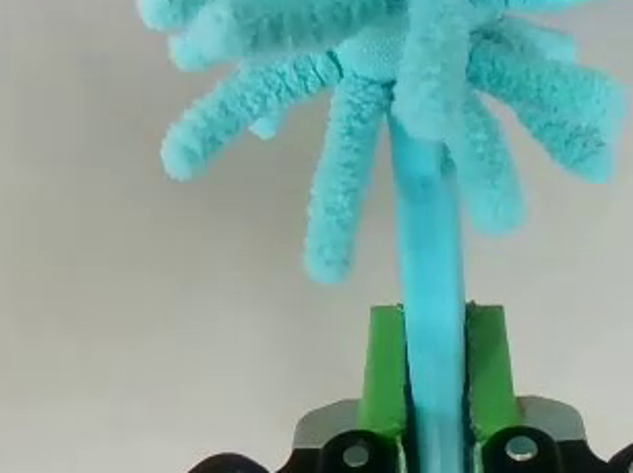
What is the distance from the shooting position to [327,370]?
0.235 m

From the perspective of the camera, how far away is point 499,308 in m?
0.139

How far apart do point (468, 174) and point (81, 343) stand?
160 millimetres

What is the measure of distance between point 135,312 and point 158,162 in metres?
0.050

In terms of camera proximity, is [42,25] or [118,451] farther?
[118,451]

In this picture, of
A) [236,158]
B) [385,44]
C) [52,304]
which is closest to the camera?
[385,44]

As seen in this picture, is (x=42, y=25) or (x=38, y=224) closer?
(x=42, y=25)

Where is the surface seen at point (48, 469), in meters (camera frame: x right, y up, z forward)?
(-0.099, -0.085, 0.255)

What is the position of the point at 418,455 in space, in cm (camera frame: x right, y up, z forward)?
(1.7, -4.0, 13.0)

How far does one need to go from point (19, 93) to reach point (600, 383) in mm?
206

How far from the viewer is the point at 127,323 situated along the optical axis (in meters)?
0.222

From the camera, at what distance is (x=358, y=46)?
0.313 ft

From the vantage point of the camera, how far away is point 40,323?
221 millimetres

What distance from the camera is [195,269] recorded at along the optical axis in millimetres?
214

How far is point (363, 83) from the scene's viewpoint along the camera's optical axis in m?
0.102

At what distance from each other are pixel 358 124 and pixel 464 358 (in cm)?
4.6

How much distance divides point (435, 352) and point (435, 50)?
2.13 inches

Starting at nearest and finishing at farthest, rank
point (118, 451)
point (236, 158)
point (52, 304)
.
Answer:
point (236, 158)
point (52, 304)
point (118, 451)

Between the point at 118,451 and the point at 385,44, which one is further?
the point at 118,451

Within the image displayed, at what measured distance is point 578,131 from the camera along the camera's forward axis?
0.107 meters

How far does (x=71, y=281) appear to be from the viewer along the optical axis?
8.44 inches

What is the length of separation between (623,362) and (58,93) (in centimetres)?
19.8

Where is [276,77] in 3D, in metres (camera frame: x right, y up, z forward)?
(-0.006, 0.022, 0.102)
